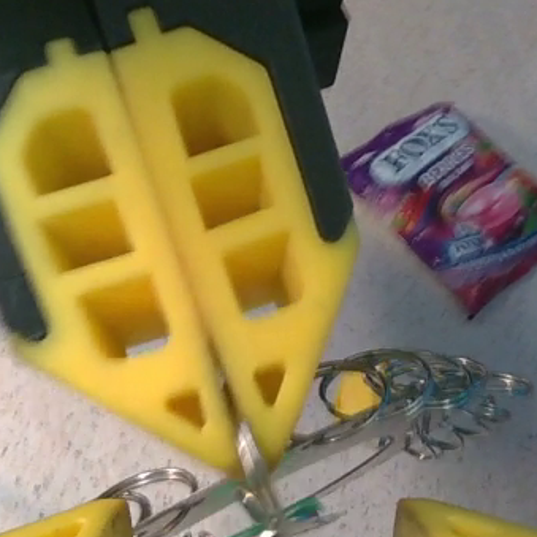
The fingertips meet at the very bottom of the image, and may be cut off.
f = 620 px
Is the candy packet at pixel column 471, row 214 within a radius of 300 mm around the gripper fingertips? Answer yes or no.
no
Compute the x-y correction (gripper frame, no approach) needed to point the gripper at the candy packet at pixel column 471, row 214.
158 mm to the right and 74 mm down
